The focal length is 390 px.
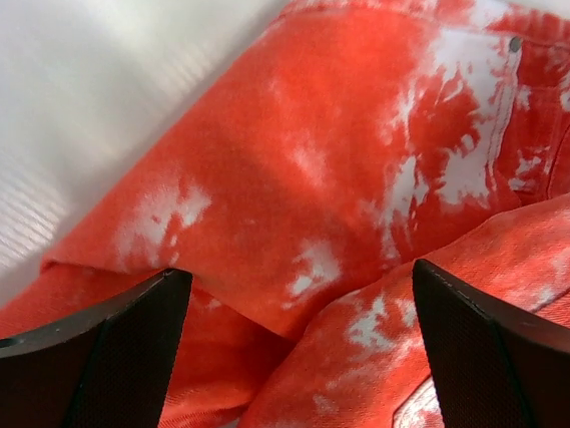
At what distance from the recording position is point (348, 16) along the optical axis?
0.151 metres

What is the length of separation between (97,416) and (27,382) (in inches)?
1.04

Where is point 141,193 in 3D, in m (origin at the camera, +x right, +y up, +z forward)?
(-0.048, 0.007, 0.135)

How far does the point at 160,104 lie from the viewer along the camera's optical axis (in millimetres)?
154

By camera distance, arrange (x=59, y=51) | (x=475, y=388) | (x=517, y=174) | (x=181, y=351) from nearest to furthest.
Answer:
1. (x=475, y=388)
2. (x=59, y=51)
3. (x=181, y=351)
4. (x=517, y=174)

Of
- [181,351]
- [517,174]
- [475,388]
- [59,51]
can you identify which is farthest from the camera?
[517,174]

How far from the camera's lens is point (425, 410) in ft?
0.502

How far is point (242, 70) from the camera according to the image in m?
0.141

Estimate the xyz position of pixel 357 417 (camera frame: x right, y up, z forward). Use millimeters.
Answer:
(26, -75, 141)

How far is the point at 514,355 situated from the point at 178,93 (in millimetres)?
140

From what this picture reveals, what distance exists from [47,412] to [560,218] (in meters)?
0.164

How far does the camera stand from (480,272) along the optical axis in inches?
5.55

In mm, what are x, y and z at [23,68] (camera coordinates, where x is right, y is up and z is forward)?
(-88, 49, 136)

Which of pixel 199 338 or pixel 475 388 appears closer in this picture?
pixel 475 388

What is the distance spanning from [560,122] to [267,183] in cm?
19.8

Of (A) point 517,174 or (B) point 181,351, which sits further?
(A) point 517,174

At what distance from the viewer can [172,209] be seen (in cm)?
13.4

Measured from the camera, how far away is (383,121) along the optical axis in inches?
6.77

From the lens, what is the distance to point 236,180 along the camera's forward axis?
0.464 feet

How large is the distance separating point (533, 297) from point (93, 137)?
173mm

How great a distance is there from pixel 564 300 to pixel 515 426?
0.275 feet

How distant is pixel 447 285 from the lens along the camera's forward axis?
0.112m

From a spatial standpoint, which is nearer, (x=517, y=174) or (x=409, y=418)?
(x=409, y=418)
